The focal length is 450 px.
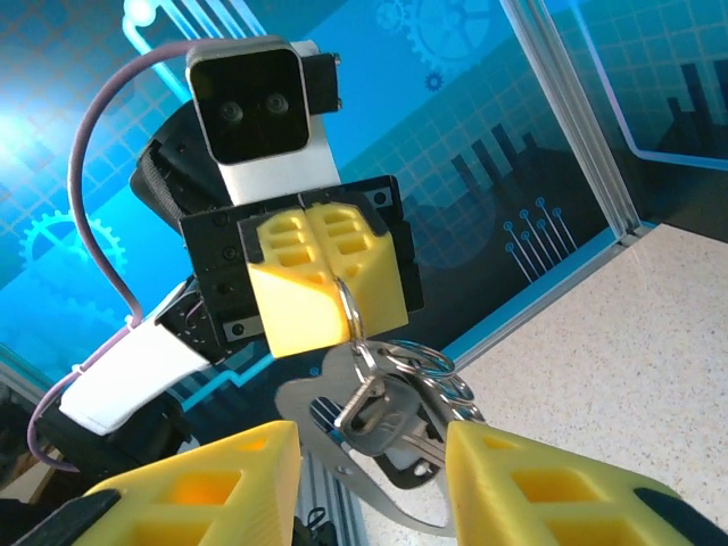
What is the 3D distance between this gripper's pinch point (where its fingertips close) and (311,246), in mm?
77

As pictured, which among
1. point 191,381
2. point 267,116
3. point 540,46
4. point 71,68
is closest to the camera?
point 267,116

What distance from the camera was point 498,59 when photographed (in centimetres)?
72.6

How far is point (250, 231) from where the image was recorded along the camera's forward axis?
0.165 meters

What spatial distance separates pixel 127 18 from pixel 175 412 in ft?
1.765

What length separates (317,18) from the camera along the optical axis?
25.93 inches

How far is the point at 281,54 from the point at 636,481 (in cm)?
16.9

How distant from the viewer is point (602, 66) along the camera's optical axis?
0.659 metres

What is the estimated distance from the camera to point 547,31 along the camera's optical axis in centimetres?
69.6

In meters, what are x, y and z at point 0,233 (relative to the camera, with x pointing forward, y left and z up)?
(0.682, 0.565, 0.068)

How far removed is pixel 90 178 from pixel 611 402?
0.822 m

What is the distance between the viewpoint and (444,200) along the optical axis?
0.798m

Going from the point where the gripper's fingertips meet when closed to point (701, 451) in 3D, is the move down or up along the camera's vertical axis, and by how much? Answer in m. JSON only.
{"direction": "down", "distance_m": 0.157}

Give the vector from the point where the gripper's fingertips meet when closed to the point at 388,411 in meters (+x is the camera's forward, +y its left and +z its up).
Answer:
(0.042, -0.006, -0.006)

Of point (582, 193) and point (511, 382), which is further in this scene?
point (582, 193)

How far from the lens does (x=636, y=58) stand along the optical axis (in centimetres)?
59.3

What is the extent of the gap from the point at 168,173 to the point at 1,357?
0.711m

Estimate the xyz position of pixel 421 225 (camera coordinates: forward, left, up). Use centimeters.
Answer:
(80.7, -10.1, 9.4)

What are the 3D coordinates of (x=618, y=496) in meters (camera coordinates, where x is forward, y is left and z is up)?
(0.060, -0.035, -0.030)

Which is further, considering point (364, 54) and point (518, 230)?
point (518, 230)

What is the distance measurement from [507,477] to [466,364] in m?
0.792

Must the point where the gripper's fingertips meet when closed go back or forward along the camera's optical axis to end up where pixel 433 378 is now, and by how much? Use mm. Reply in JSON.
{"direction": "forward", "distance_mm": 35}

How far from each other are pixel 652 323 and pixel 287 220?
2.157 feet

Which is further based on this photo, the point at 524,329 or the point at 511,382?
the point at 524,329

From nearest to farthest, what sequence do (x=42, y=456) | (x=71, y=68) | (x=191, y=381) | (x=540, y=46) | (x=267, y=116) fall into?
1. (x=267, y=116)
2. (x=42, y=456)
3. (x=71, y=68)
4. (x=540, y=46)
5. (x=191, y=381)

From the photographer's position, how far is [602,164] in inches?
31.33

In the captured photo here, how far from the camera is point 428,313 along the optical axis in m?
0.876
